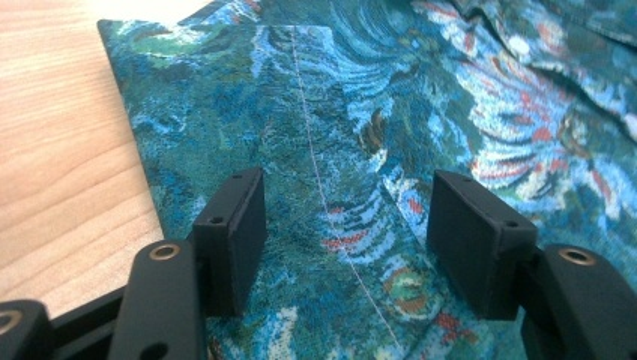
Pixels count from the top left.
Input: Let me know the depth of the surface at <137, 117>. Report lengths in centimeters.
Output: 10.2
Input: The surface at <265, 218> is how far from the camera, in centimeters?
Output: 9.1
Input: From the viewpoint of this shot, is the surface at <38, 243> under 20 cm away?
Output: Yes
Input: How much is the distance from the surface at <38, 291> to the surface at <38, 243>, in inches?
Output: 0.6
